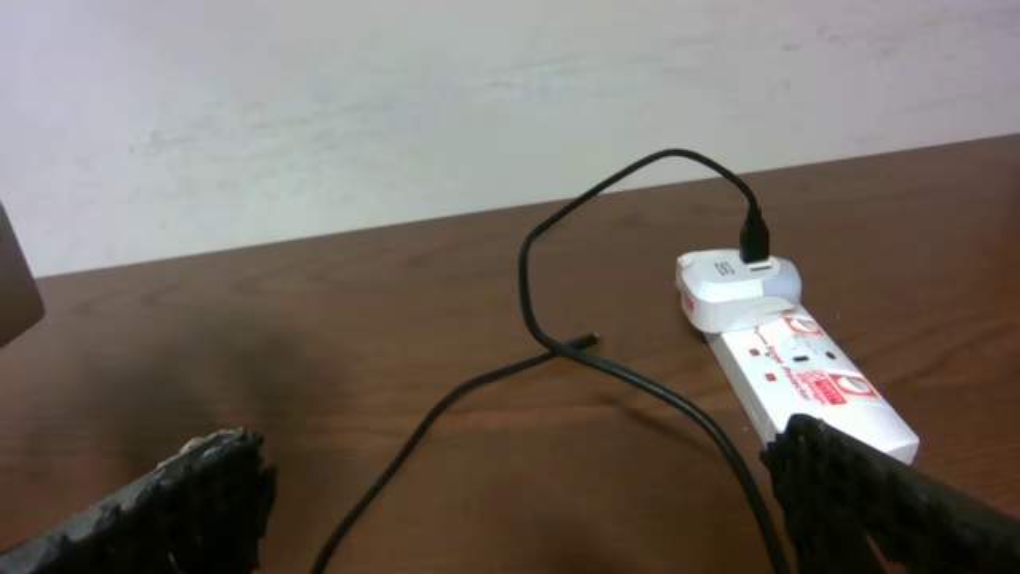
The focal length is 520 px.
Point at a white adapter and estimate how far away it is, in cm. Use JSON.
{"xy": [791, 373], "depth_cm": 28.7}
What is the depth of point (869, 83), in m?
0.542
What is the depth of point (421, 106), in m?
0.559
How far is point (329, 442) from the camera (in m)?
0.340
